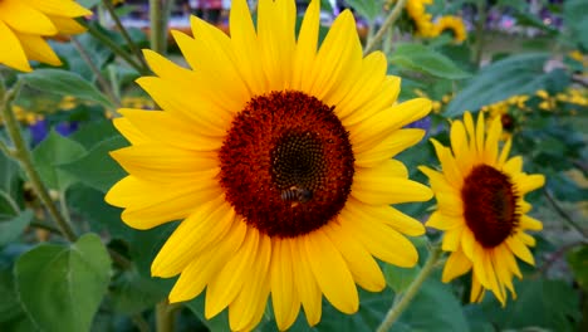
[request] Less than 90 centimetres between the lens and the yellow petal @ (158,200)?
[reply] yes
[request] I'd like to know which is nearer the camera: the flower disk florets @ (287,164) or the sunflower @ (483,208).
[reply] the flower disk florets
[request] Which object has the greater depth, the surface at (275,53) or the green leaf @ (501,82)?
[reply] the green leaf @ (501,82)
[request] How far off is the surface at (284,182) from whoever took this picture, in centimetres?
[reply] ~48.0 centimetres
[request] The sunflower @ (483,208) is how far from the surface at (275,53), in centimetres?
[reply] ~17.7 centimetres
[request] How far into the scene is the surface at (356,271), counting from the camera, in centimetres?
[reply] ~48.4 centimetres
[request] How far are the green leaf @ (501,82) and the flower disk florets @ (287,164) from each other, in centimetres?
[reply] ~33.2 centimetres
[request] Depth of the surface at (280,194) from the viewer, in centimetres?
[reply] ~47.6 centimetres
